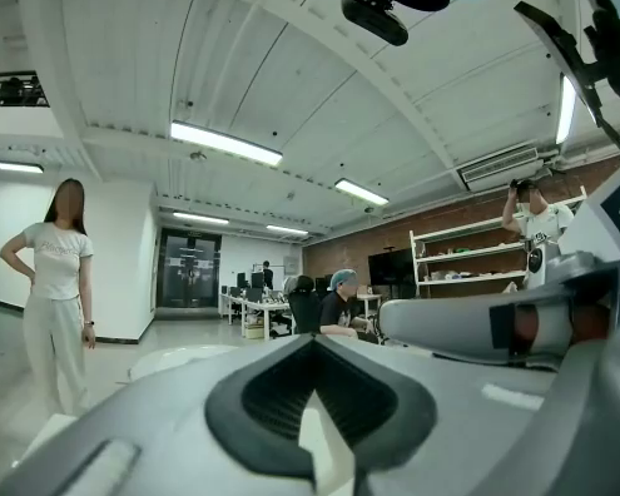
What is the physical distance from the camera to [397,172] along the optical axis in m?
2.818

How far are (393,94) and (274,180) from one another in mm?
2244

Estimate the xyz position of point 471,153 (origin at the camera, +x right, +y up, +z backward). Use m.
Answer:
(2.414, 1.396, -2.119)

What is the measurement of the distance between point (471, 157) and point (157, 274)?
22.878ft

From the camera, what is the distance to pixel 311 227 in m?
5.261

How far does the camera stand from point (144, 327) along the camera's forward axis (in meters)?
2.745

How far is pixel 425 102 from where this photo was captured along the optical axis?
58.24 inches

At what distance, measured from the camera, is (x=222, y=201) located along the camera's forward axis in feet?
12.484

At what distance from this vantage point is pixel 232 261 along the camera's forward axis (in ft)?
16.308

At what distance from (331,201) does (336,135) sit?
6.166 feet

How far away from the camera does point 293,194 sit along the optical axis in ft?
11.984

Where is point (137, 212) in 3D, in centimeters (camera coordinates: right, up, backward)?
(-284.6, 56.4, -245.5)

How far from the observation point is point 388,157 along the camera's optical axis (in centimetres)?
245.3

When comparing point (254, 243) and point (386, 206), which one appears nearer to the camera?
point (386, 206)

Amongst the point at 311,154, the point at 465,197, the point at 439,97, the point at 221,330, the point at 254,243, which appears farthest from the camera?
the point at 254,243

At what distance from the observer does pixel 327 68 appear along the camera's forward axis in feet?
4.049

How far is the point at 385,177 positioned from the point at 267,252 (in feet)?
12.071

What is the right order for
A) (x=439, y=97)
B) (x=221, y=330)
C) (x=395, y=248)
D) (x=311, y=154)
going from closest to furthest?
(x=439, y=97)
(x=311, y=154)
(x=221, y=330)
(x=395, y=248)

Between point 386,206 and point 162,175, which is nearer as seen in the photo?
point 162,175

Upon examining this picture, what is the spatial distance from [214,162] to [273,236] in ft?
10.293

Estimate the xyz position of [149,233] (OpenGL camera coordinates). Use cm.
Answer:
(-303.5, 25.0, -296.3)

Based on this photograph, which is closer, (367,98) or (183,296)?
(367,98)

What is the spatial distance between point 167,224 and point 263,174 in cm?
343.3
